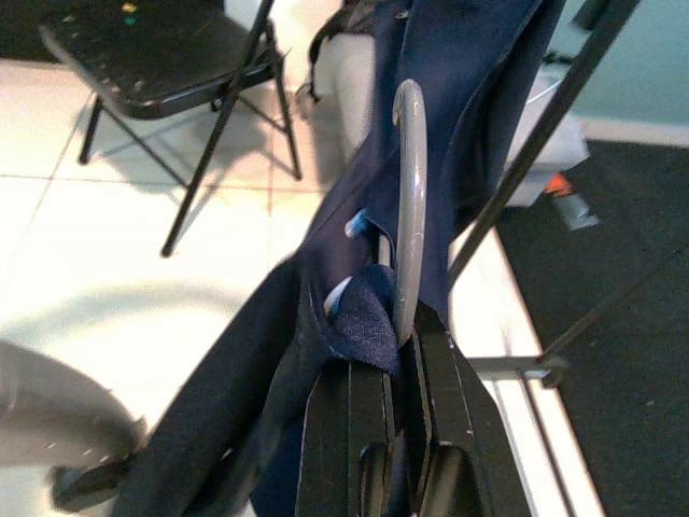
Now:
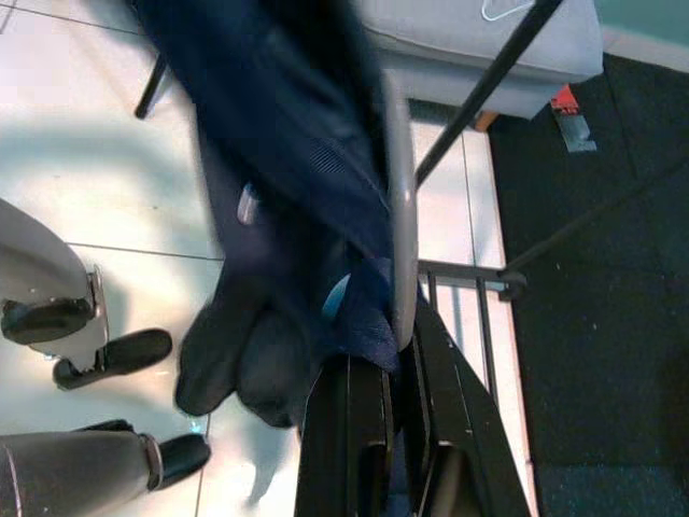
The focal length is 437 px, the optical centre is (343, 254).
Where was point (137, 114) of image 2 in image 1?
[164, 254]
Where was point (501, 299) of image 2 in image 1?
[545, 387]
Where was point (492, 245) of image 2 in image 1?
[524, 333]
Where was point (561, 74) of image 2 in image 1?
[551, 165]
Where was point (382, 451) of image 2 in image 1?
on the gripper
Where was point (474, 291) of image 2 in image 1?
[516, 382]
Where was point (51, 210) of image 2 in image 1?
[85, 360]
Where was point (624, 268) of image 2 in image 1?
[662, 336]
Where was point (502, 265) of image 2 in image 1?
[538, 352]
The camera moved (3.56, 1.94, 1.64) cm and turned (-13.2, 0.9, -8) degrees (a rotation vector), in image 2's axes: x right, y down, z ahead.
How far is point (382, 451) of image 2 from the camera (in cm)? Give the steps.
Same point in image 1: it moves with the camera, so can't triangulate
Depth by eye ≈ 6.5 cm
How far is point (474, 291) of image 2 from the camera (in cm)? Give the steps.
Same point in image 1: (516, 382)
Lens distortion: small
Without the rotation = (516, 382) rotated by (13.2, -0.9, 8) degrees = (489, 299)
Shift in x = 489 - 474 = 15 px
Pixels from centre = 489 - 343 = 146 px
Depth = (focal length * move right - pixels from centre * move ahead) / shift = (437 * 3.56 - 146 * 1.64) / 15 = (1555.72 - 239.44) / 15 = 1316.28 / 15 = 87.8 cm
